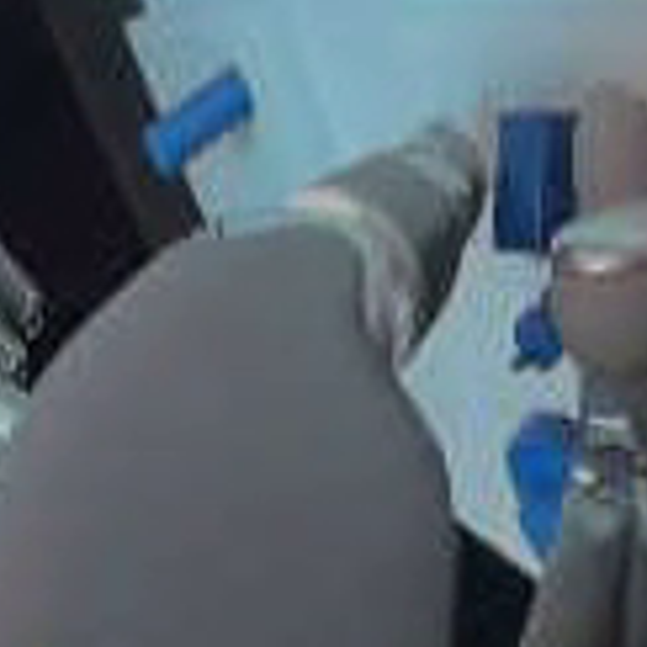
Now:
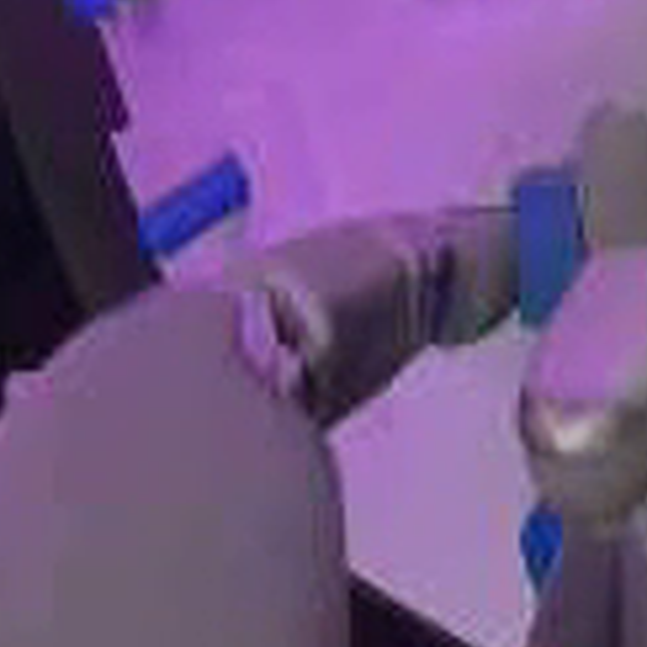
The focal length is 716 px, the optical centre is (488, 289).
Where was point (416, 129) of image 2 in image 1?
[407, 76]
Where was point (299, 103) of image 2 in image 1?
[297, 27]
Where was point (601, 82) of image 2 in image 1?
[583, 73]
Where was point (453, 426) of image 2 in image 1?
[448, 340]
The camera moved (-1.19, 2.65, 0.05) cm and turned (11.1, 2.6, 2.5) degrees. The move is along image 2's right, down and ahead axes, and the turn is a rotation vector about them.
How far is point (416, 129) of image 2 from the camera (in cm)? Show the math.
In image 1: (407, 76)
Lens distortion: too large to triangulate
Depth ≈ 18.8 cm
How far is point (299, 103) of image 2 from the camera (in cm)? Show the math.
In image 1: (297, 27)
Lens distortion: too large to triangulate
Depth ≈ 21.9 cm
